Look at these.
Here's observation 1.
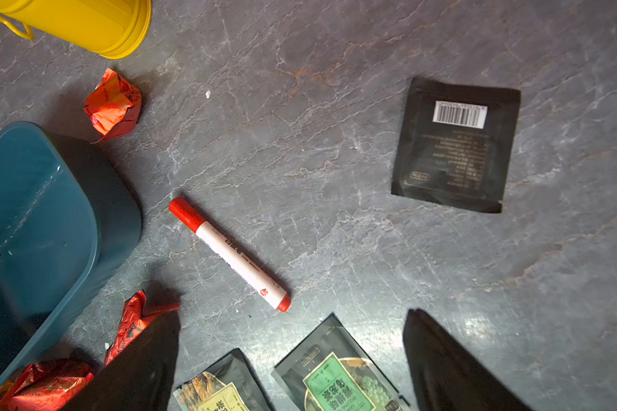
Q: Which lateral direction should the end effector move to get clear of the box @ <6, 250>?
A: Right.
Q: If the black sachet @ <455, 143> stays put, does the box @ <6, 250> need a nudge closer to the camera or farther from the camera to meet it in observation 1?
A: Closer.
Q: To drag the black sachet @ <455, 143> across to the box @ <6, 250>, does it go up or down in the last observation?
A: Down.
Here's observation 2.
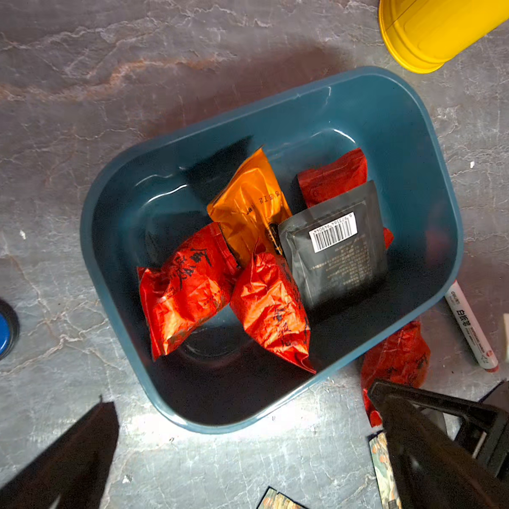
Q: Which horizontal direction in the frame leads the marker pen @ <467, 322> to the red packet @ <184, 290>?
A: Left.
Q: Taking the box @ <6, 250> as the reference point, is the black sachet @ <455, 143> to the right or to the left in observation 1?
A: Right.
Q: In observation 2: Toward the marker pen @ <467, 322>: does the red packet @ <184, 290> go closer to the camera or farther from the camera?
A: Farther.
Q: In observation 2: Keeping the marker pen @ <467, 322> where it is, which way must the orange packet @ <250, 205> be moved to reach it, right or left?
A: Right.
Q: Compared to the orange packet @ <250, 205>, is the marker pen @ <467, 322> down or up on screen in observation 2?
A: Down.
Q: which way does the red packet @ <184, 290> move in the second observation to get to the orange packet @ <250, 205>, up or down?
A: Up.
